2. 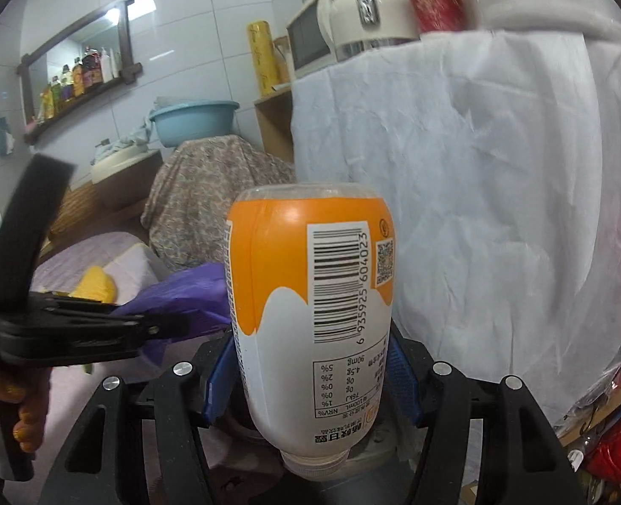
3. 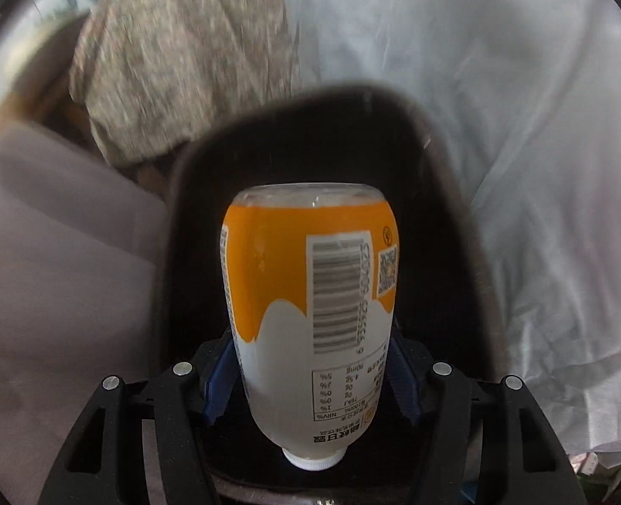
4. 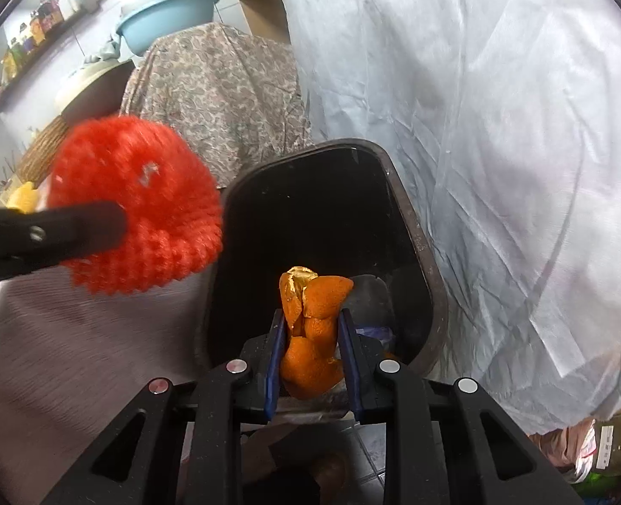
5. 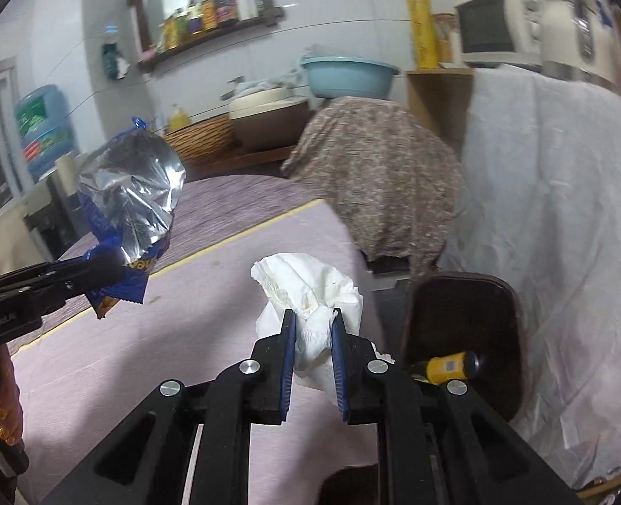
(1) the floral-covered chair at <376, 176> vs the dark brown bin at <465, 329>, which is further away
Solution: floral-covered chair
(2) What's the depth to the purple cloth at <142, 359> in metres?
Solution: 0.211
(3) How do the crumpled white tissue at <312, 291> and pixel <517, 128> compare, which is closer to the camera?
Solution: crumpled white tissue at <312, 291>
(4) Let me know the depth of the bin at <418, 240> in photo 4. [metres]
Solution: 0.199
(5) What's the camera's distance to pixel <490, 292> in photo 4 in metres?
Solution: 0.192
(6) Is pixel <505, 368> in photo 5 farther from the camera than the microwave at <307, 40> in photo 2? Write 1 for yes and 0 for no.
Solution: 0
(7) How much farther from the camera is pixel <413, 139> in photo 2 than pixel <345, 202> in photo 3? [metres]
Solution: 0.188
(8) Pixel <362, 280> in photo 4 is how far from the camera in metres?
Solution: 0.536
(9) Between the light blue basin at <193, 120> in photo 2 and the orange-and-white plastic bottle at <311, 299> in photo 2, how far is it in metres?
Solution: 0.903
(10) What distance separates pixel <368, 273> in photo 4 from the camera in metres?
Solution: 0.534
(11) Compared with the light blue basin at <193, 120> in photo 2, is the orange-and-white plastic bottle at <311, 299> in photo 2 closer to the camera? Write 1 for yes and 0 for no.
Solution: 1
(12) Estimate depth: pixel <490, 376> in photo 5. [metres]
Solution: 0.386
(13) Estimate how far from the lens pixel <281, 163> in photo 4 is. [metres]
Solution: 0.337
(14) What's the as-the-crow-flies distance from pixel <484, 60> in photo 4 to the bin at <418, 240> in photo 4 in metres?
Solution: 0.152
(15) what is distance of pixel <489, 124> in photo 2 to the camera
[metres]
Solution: 0.162
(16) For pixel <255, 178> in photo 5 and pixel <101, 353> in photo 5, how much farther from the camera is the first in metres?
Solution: 0.329
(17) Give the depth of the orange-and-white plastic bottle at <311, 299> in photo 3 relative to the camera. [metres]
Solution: 0.069
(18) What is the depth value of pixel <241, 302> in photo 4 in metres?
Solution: 0.290
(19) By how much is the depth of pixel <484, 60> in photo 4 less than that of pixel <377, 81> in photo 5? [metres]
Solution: 0.590
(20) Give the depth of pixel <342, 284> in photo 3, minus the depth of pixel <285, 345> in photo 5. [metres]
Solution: -0.022
